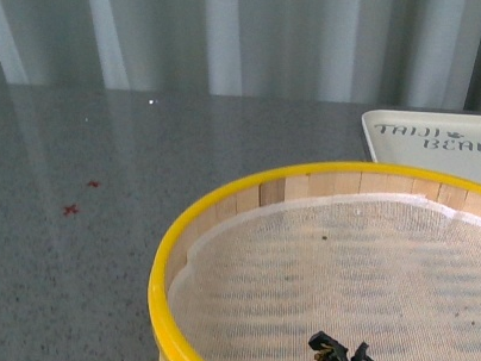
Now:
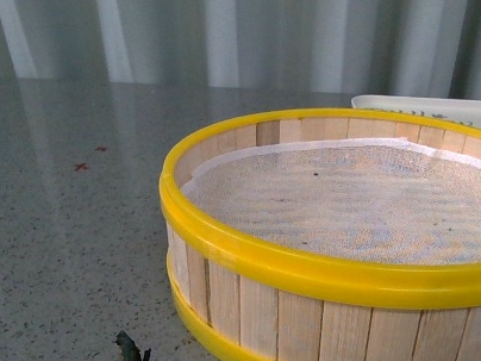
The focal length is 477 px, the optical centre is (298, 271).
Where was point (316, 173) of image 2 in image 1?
[324, 236]
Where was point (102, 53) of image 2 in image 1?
[98, 58]
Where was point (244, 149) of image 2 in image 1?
[246, 212]
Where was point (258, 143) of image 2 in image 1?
[261, 203]
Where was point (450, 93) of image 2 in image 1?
[466, 101]
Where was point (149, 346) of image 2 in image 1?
out of view
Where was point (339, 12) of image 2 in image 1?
[351, 18]
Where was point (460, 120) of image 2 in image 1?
[477, 138]
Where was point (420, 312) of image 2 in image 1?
out of view
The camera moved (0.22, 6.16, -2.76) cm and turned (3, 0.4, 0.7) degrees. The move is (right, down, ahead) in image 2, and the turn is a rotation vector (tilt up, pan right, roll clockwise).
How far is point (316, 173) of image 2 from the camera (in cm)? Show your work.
In image 1: (324, 236)
Lens distortion: small
Without the rotation = (324, 236) rotated by (-3, -0.4, -0.7) degrees = (320, 261)
Parallax in y = 261 - 173 = 88 px
Pixels from centre = 261 - 271 = -10 px
Depth = (focal length * move down - pixels from centre * move ahead) / parallax = (477 * 6.16 - (-10) * (-2.76)) / 88 = (2938.32 - 27.6) / 88 = 2910.72 / 88 = 33.1 cm
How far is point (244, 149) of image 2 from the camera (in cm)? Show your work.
In image 1: (246, 212)
Lens distortion: small
Without the rotation = (246, 212) rotated by (-3, -0.4, -0.7) degrees = (242, 238)
Parallax in y = 238 - 149 = 89 px
Pixels from centre = 238 - 271 = -33 px
Depth = (focal length * move down - pixels from centre * move ahead) / parallax = (477 * 6.16 - (-33) * (-2.76)) / 89 = (2938.32 - 91.08) / 89 = 2847.24 / 89 = 32.0 cm
